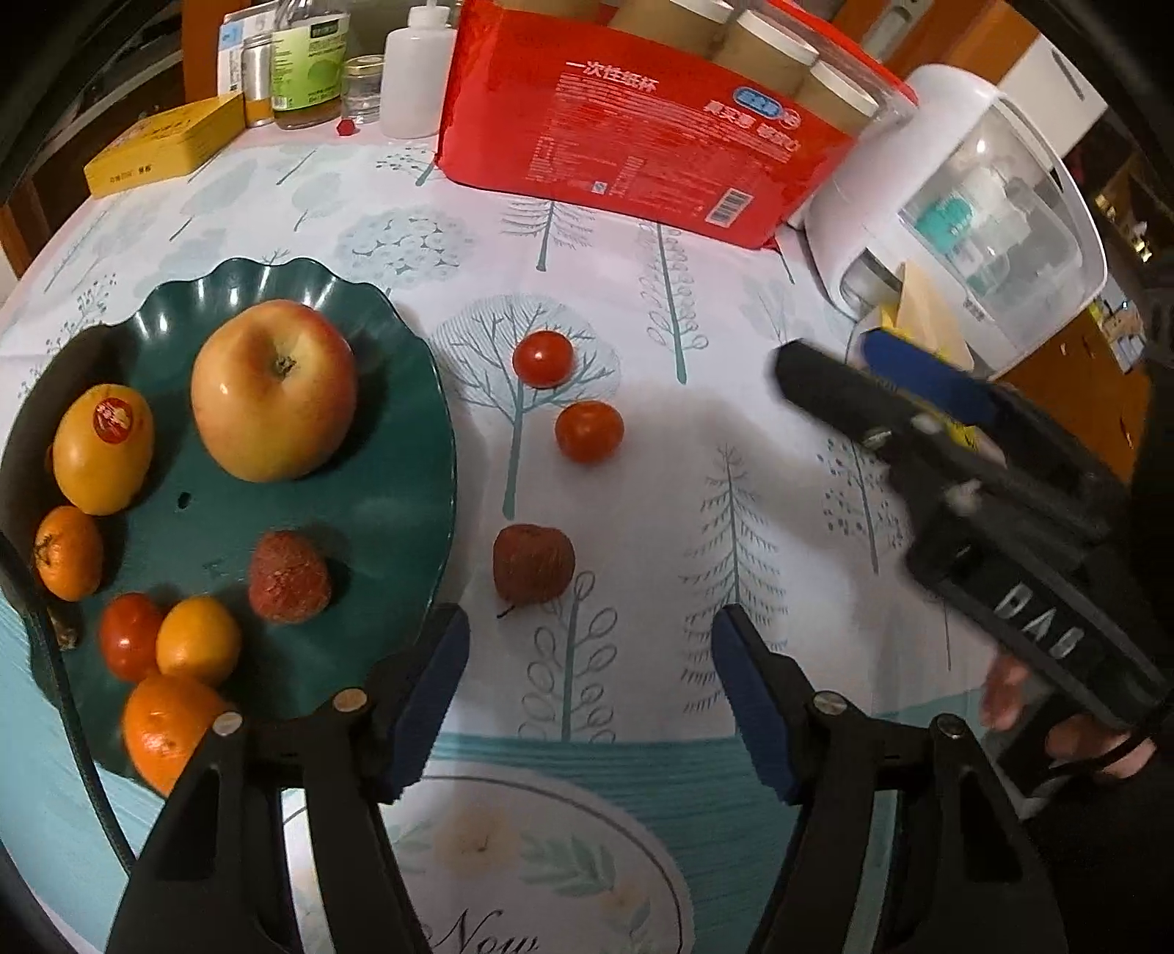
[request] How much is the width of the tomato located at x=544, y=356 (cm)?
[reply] Something like 2.8 cm.
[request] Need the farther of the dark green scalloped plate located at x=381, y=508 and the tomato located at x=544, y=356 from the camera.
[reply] The tomato is further away.
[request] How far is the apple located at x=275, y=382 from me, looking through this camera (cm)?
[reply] Looks like 11.7 cm.
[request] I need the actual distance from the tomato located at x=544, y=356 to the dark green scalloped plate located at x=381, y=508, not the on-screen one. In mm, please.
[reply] Best guess: 95 mm.
